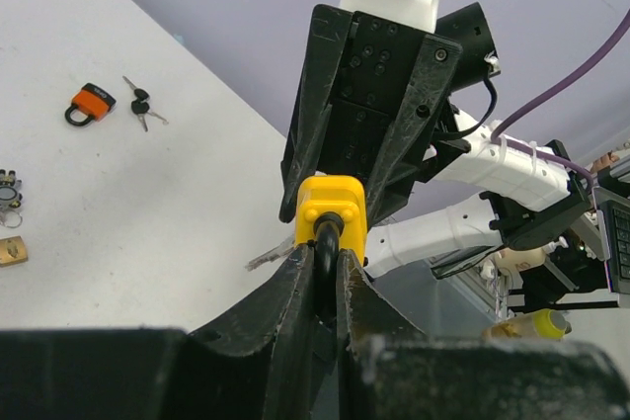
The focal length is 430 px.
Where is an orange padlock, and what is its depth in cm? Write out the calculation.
Location: (92, 101)
Edges: (71, 124), (104, 90)
Size in pixels = sqrt((104 - 71)^2 + (124 - 90)^2) = 47 px
Real size: about 7.0 cm
Distance = focal length * real size / size in pixels = 430 * 7.0 / 47 = 64.0 cm
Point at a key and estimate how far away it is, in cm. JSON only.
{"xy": [141, 94], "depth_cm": 69.7}
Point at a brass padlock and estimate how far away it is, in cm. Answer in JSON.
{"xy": [10, 249], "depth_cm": 48.1}
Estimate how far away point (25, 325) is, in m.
0.463
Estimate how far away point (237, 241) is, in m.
0.688
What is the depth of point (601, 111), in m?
0.765
